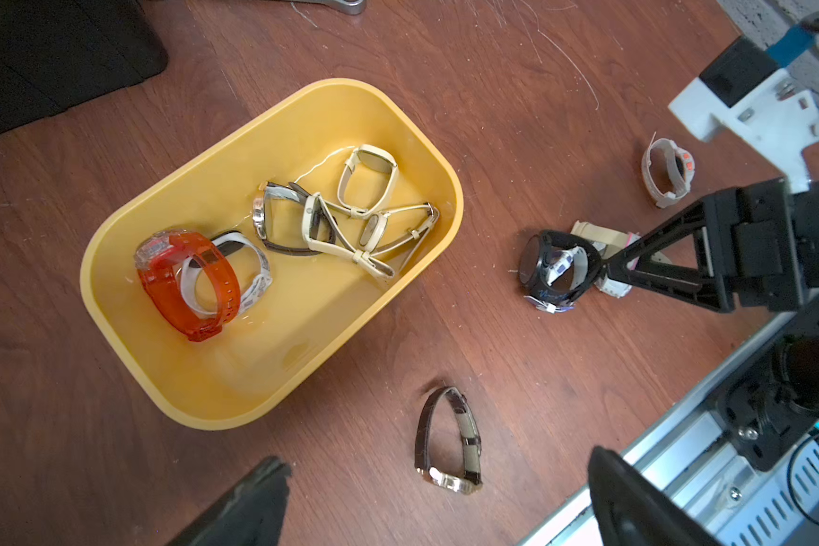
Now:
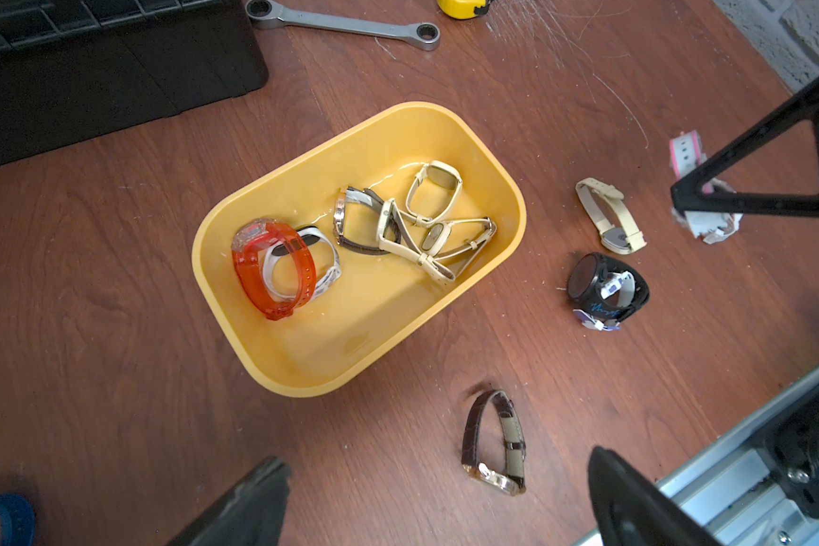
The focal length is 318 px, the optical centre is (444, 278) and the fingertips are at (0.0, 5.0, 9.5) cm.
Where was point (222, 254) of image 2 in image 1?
[122, 277]
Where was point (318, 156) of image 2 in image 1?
[224, 152]
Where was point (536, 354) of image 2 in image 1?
[490, 342]
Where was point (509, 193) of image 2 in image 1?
[445, 177]
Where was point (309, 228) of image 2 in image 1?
[229, 233]
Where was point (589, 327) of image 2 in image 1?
[542, 310]
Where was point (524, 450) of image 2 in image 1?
[479, 445]
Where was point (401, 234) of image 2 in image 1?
[333, 231]
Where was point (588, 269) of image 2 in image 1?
[533, 253]
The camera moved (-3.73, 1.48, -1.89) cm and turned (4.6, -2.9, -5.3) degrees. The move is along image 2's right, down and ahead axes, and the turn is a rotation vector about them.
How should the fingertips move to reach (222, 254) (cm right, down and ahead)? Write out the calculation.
Match in image 1: (122, 277)
Lens distortion: small
With the camera's turn undone = (122, 277) rotated by (-4.6, 2.9, 5.3) degrees = (153, 274)
Shift in x = 153 - 222 = -69 px
Pixels from centre = 153 - 444 = -291 px
Depth = (focal length * move right - pixels from centre * move ahead) / shift = (318 * (-3.73) - (-291) * (-1.89)) / (-69) = (-1186.14 - 549.99) / (-69) = -1736.13 / (-69) = 25.2 cm
Right of the camera = (x - centre x) * depth / focal length = (222 - 444) * 25.2 / 318 = -17.6 cm
Down from the camera = (y - centre y) * depth / focal length = (254 - 278) * 25.2 / 318 = -1.9 cm
From the fingertips = (right, down, depth) - fingertips = (-17.6, -1.9, 25.2) - (0.0, 5.0, 9.5) = (-17.6, -6.9, 15.7) cm
Would closing now pinch that exact spot? no
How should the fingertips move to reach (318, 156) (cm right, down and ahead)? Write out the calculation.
Match in image 1: (224, 152)
Lens distortion: small
With the camera's turn undone = (224, 152) rotated by (-4.6, 2.9, 5.3) degrees = (263, 166)
Shift in x = 263 - 318 = -55 px
Pixels from centre = 263 - 444 = -181 px
Depth = (focal length * move right - pixels from centre * move ahead) / shift = (318 * (-3.73) - (-181) * (-1.89)) / (-55) = (-1186.14 - 342.09) / (-55) = -1528.23 / (-55) = 27.8 cm
Right of the camera: about -11.0 cm
Down from the camera: about -9.9 cm
From the fingertips = (right, down, depth) - fingertips = (-11.0, -9.9, 27.8) - (0.0, 5.0, 9.5) = (-11.0, -14.9, 18.3) cm
Would closing now pinch that exact spot? no
